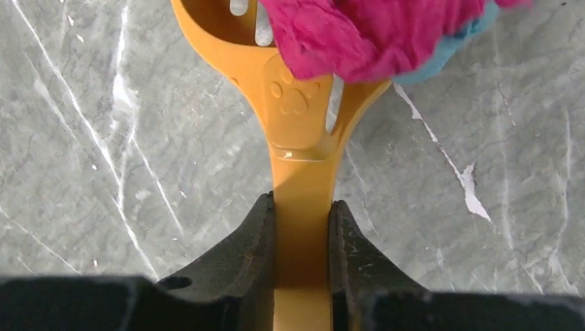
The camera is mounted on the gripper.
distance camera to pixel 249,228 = 4.4 in
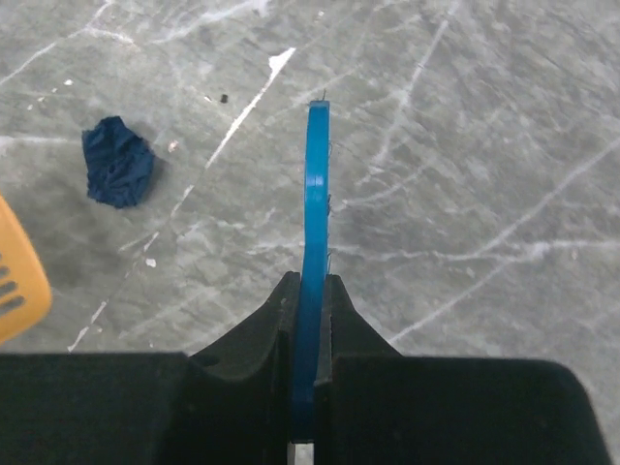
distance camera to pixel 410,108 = 11.4 in
